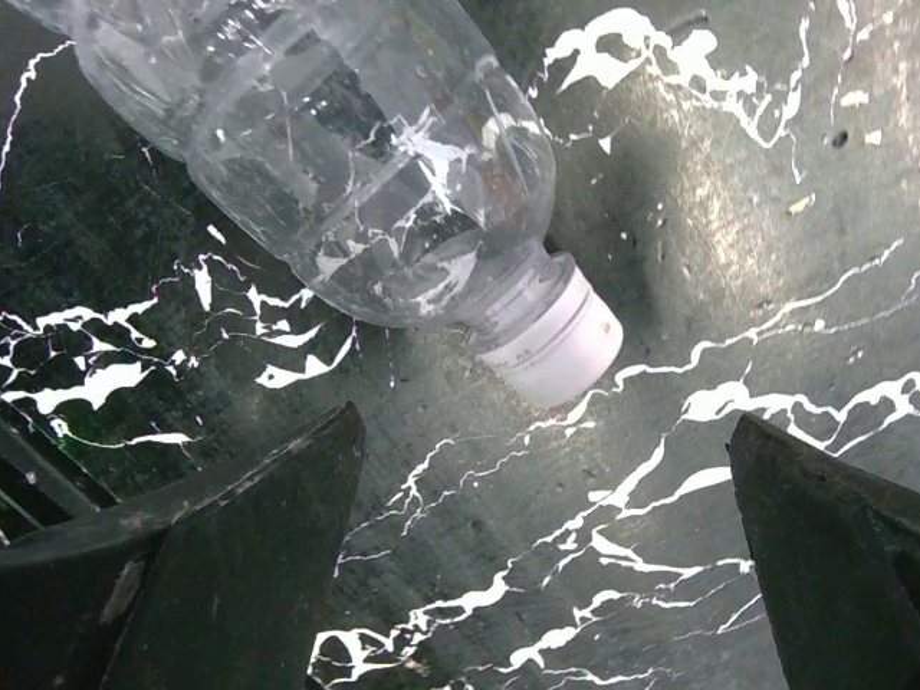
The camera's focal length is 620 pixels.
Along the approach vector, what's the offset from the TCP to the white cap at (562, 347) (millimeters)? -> 7
